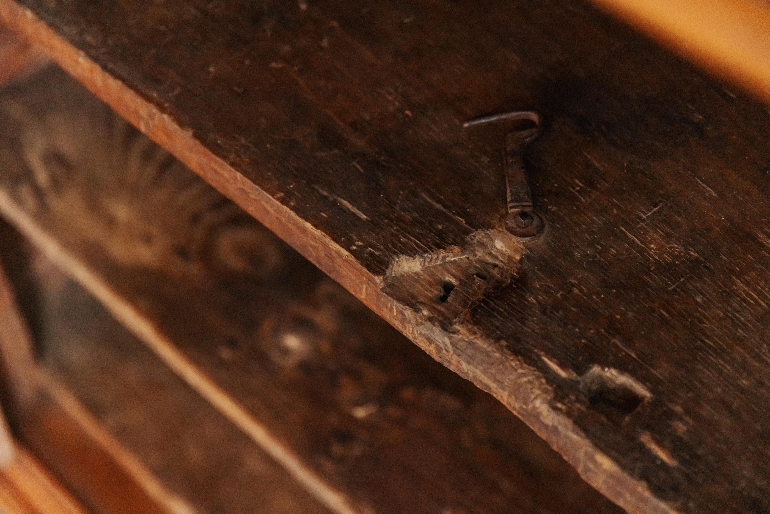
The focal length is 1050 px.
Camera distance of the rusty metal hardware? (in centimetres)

44.8 cm from the camera.

